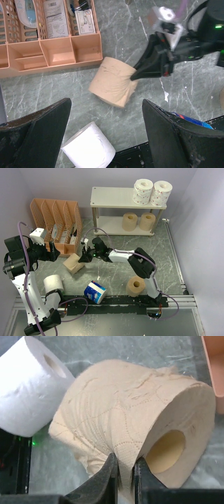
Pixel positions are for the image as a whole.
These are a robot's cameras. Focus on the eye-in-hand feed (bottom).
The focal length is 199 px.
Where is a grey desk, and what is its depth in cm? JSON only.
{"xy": [123, 336], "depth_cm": 32.5}
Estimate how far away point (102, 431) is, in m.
0.14
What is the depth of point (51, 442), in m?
0.32
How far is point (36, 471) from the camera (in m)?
0.31
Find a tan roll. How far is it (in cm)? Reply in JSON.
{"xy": [123, 412], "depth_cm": 13.5}
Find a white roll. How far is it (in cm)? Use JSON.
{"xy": [12, 387], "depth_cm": 24.2}
